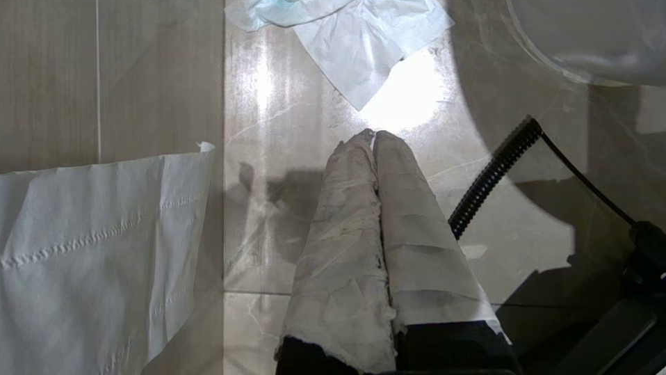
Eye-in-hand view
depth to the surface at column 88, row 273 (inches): 6.0
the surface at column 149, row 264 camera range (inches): 7.9
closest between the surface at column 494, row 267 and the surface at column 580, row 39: surface at column 580, row 39
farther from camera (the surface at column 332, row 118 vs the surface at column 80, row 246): surface at column 332, row 118
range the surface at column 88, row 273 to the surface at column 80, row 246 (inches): 0.4
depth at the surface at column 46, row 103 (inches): 10.2
